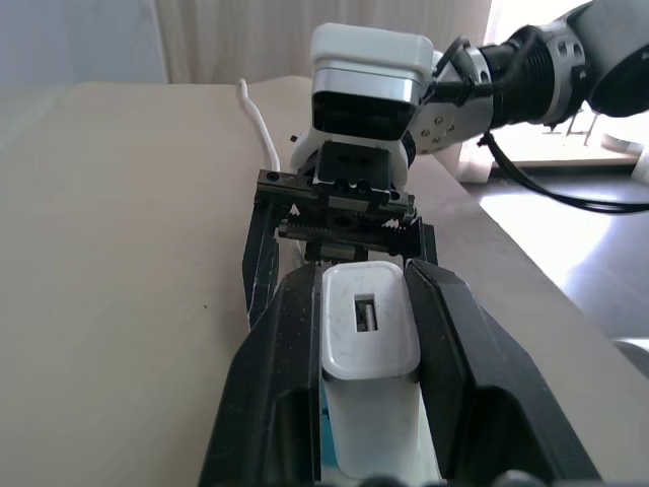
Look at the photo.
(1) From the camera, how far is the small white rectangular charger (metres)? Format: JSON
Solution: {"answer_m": 0.08}
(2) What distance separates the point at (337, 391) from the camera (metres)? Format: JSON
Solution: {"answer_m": 0.08}
